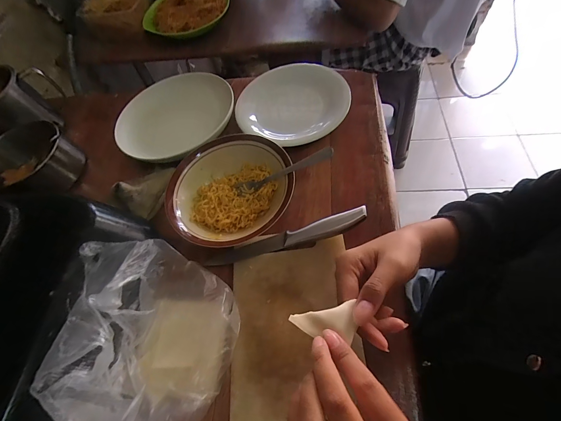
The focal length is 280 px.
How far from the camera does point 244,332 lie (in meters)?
0.327

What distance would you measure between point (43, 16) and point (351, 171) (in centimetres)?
88.6

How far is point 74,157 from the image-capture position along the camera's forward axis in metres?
0.518

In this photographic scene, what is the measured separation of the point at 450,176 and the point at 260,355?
50.43 inches

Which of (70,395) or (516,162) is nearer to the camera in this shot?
(70,395)

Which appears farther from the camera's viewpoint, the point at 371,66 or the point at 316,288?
the point at 371,66

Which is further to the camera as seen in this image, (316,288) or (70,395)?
(316,288)

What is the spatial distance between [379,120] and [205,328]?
40.4 centimetres

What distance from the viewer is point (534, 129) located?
1650 millimetres

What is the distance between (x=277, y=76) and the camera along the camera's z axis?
505mm

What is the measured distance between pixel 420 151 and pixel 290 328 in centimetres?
130.5

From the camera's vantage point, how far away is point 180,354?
1.017 feet

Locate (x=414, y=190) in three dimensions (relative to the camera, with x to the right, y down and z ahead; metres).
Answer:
(0.613, -0.091, 1.251)

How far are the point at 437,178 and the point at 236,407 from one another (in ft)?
4.248

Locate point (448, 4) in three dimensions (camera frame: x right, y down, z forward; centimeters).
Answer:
(46.4, -56.7, 75.9)

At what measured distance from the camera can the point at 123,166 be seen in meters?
0.589

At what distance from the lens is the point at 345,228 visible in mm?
354

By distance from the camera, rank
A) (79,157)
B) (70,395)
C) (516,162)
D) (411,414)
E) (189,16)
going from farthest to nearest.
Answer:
1. (516,162)
2. (189,16)
3. (79,157)
4. (411,414)
5. (70,395)

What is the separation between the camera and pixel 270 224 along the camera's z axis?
0.344m

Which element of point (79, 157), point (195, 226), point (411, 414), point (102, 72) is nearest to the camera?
point (411, 414)

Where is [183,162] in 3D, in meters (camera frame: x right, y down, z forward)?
(-0.146, -0.072, 0.425)

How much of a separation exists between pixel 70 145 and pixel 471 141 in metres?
1.574

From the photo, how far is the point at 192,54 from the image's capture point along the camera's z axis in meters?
0.702
